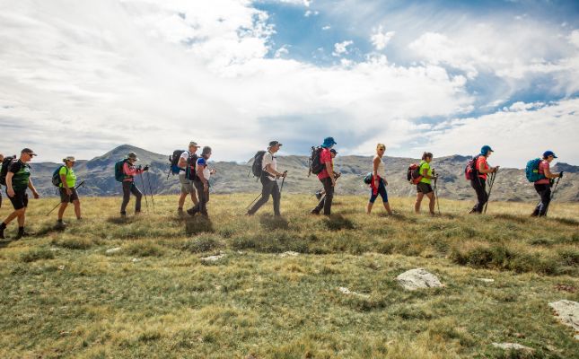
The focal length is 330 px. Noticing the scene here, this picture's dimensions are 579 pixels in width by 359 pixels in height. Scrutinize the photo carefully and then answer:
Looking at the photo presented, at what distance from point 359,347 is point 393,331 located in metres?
1.12

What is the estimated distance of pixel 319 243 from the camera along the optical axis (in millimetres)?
12453

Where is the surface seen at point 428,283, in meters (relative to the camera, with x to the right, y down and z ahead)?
(3.62, 2.70, 8.48)

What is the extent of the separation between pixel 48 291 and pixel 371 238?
1032 centimetres

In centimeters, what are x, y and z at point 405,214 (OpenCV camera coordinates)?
(561, 172, 1582)

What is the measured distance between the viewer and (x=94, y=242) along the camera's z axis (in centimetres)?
1277

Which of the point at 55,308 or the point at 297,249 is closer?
the point at 55,308

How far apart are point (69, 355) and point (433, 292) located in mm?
7629

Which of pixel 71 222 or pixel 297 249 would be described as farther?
pixel 71 222

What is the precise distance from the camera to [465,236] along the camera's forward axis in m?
12.4

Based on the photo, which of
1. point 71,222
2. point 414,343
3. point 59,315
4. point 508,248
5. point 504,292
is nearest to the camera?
point 414,343

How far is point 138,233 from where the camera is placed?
13.9 m

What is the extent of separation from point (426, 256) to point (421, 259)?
26.9 inches

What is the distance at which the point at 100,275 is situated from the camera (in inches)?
364

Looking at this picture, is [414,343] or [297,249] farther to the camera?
[297,249]

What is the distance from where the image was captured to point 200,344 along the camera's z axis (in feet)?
18.4

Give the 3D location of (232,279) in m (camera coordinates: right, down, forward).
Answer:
(-1.53, 2.71, 8.84)

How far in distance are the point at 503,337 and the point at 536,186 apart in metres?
12.8

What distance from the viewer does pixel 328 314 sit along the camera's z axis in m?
6.98

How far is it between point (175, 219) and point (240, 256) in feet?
19.4

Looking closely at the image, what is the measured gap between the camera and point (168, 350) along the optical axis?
5445mm

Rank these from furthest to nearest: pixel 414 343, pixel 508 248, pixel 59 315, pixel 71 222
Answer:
1. pixel 71 222
2. pixel 508 248
3. pixel 59 315
4. pixel 414 343

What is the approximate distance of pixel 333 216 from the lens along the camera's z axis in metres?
15.3
